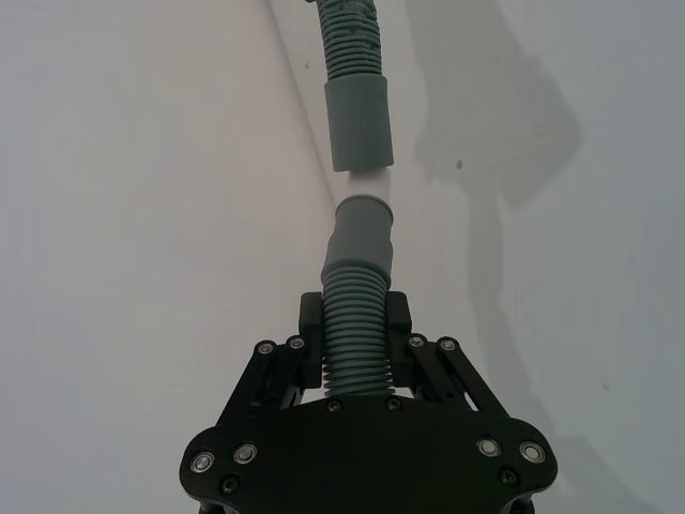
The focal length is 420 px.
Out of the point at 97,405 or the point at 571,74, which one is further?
the point at 97,405

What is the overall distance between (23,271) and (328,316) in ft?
1.071

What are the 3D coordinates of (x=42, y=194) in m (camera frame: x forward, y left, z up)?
(0.370, 0.268, 0.050)

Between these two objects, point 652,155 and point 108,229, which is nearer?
point 652,155

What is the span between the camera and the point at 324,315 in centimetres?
16.4

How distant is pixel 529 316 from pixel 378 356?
0.280 feet

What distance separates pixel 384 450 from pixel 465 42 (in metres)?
0.229

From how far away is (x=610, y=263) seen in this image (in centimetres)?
16.8

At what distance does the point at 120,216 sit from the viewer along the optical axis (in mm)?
387

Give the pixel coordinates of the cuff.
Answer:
(356, 124)

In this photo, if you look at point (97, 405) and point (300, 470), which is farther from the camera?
point (97, 405)

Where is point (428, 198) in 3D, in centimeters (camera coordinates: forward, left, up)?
(26.0, -5.2, 3.2)

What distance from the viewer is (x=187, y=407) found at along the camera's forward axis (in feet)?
1.128

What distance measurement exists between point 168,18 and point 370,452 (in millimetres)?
411

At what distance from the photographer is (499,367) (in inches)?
8.17

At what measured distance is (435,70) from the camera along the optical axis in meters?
0.263

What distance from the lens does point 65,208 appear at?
1.237 ft

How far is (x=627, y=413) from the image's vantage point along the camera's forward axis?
0.159m
